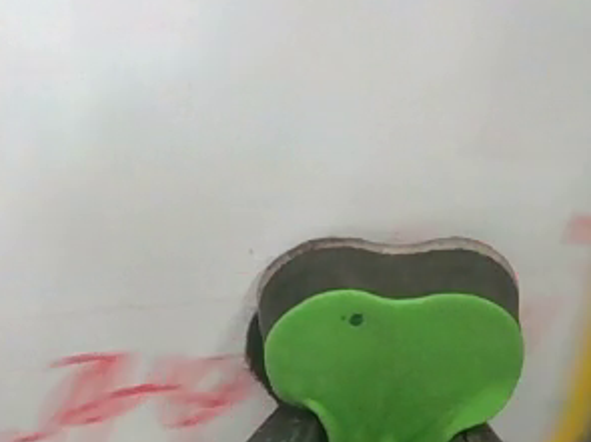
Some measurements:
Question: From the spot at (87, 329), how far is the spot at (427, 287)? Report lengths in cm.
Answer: ~8 cm

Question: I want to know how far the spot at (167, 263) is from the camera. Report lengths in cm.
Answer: ~18 cm

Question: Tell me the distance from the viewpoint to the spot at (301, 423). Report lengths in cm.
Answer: ~12 cm

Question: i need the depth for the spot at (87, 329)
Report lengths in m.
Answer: ~0.17 m

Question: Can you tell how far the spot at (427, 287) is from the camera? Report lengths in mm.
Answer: ~116 mm

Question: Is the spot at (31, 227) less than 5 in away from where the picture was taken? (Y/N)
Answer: N

